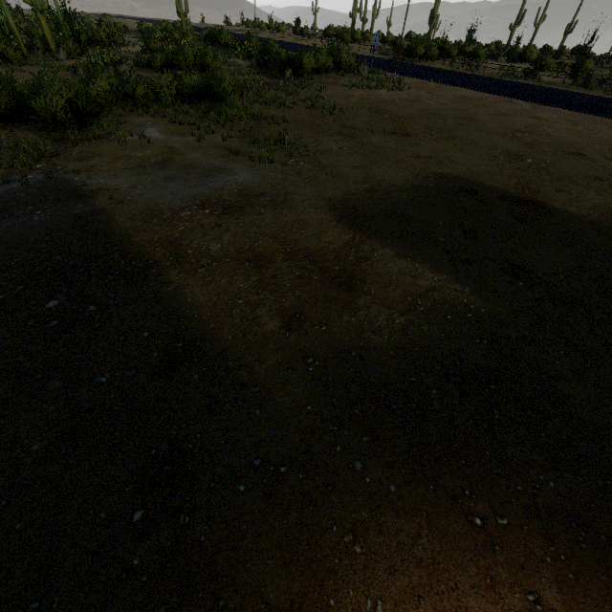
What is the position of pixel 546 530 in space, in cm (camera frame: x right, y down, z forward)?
(240, 224, 305)

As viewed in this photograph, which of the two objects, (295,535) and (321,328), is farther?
(321,328)

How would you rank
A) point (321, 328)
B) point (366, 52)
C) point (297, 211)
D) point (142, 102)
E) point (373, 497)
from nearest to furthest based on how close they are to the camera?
point (373, 497), point (321, 328), point (297, 211), point (142, 102), point (366, 52)

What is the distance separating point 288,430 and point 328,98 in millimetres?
20603

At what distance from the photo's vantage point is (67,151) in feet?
35.8

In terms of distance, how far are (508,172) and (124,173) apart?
1281cm

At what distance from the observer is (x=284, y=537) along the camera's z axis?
115 inches

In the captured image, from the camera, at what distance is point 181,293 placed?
5.50m

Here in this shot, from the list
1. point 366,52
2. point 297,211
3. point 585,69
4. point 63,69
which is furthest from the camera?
point 366,52

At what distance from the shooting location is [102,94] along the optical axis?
14961mm

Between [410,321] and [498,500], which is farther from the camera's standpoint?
[410,321]

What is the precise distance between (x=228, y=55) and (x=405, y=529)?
4052cm

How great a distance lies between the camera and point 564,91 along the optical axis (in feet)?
76.8

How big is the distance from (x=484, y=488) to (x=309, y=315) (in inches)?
128

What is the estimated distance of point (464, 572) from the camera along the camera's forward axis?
277 cm

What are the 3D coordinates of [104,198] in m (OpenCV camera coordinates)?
(-5.42, -2.89, 8.23)

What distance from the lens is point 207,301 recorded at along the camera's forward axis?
5.42 metres

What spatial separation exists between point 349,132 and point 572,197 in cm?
883

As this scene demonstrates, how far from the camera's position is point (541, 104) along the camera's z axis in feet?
61.4

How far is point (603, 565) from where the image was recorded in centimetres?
287

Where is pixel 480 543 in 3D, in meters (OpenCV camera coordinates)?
(1.68, 2.28, 2.94)

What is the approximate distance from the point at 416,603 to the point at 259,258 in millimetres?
5555

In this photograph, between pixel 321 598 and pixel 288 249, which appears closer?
pixel 321 598
